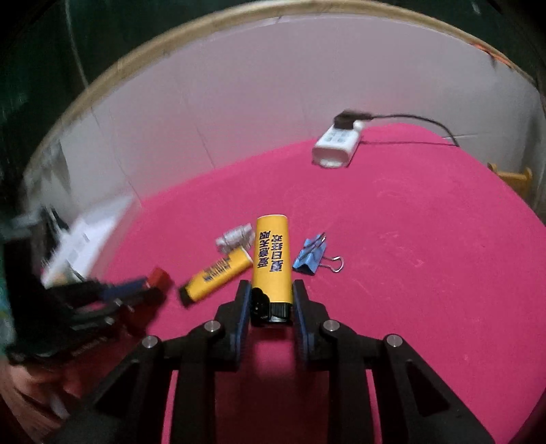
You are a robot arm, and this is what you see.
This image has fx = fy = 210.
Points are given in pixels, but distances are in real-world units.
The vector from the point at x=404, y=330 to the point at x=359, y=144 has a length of 28 centimetres.
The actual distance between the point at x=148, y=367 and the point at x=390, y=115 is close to 49 centimetres.
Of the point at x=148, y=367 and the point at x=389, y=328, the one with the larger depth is the point at x=389, y=328.
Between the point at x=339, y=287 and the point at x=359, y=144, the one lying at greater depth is the point at x=359, y=144.
